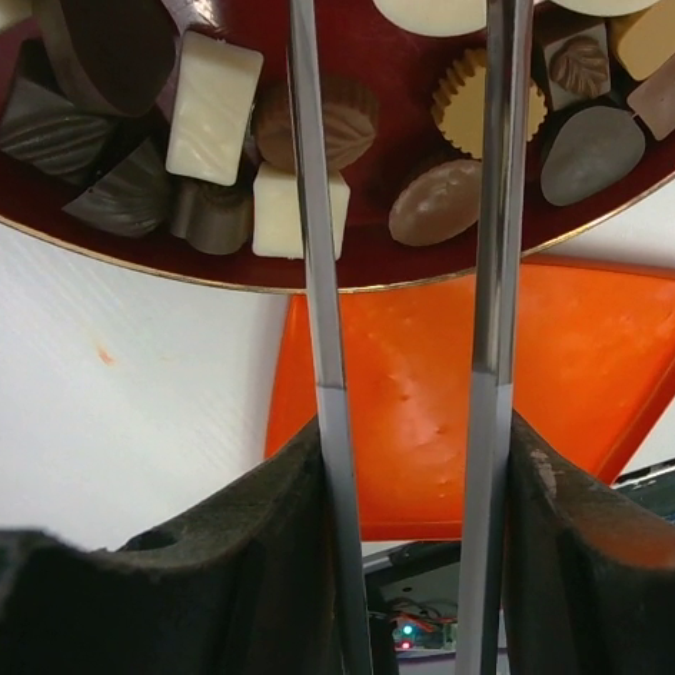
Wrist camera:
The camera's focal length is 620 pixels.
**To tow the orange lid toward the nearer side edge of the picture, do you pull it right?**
Yes.

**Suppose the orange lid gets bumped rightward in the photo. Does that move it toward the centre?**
No.

